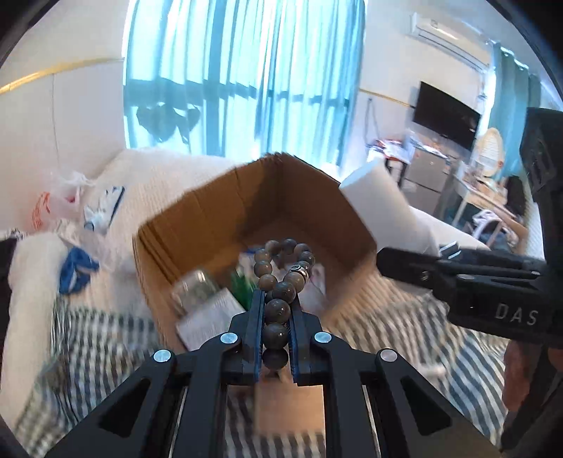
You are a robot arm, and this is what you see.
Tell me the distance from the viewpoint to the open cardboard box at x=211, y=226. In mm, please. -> 331 millimetres.
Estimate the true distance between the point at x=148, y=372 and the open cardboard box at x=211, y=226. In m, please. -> 0.291 metres.
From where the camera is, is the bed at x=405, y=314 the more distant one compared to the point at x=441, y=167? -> No.
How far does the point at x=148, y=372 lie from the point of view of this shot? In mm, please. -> 53 millimetres.
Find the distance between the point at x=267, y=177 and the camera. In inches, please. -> 13.4 inches.
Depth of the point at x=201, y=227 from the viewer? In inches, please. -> 12.5 inches.
